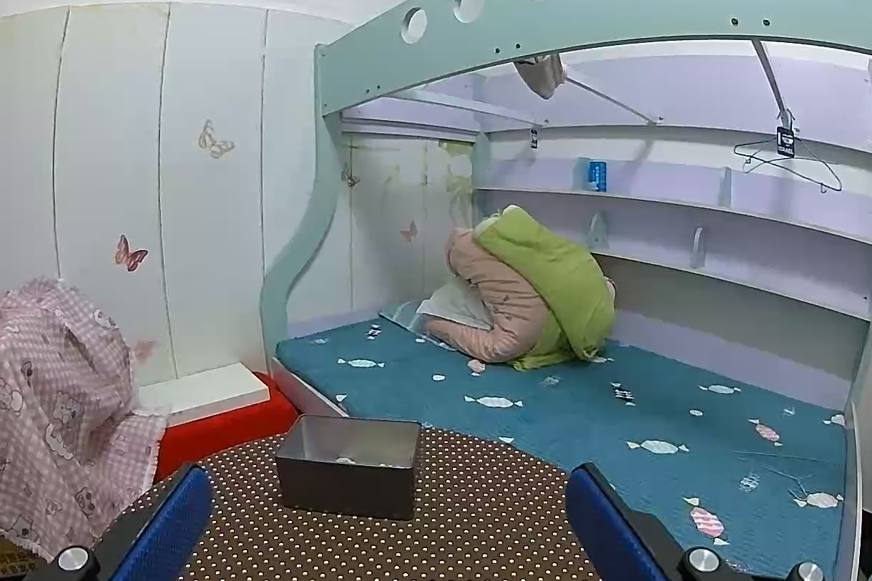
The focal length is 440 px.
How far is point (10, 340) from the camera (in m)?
0.640
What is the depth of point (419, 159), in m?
1.940
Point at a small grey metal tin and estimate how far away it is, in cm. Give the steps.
Position in the image: (348, 465)
Edges: (275, 460), (416, 471)
Span in the image = √((416 − 275)² + (471 − 460)²) = 141 px
True span ≈ 14.2 cm
Depth = focal length × true span ÷ span in the image = 440 × 14.2 ÷ 141 = 44.3 cm
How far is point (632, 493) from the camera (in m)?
0.822
